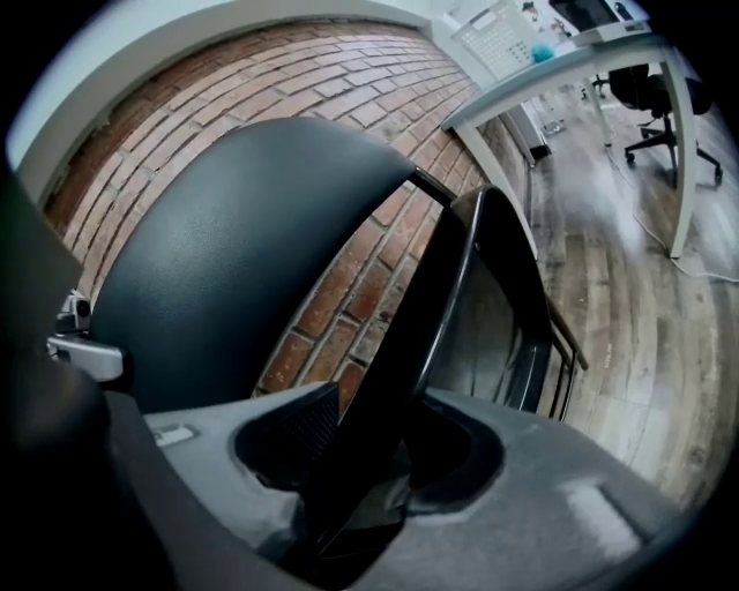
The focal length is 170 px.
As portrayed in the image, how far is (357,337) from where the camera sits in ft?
1.021

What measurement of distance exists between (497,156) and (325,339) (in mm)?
1115

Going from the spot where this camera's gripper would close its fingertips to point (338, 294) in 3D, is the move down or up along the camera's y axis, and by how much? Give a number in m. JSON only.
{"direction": "up", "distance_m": 0.057}

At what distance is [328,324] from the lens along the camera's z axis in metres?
0.286

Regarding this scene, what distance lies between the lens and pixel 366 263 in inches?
12.38

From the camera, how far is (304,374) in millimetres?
268

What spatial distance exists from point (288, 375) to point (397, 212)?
1.221 ft

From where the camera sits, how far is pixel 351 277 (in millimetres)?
302

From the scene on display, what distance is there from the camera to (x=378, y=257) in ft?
1.068

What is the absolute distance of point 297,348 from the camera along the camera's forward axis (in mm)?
262

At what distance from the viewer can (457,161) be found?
0.448 metres

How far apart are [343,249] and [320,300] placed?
0.096 m

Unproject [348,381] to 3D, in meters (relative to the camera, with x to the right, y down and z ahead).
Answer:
(-0.047, 0.158, 0.305)

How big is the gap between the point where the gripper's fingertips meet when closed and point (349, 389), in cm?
23.8

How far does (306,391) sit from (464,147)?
800 millimetres

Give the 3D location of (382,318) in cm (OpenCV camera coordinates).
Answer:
(1.9, 4.1, 33.5)

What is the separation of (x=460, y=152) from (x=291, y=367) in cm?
77.3

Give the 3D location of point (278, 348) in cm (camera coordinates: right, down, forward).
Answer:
(-14.8, 8.0, 24.9)

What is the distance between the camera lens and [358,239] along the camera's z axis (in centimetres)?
30.4

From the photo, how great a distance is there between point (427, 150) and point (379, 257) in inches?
14.35
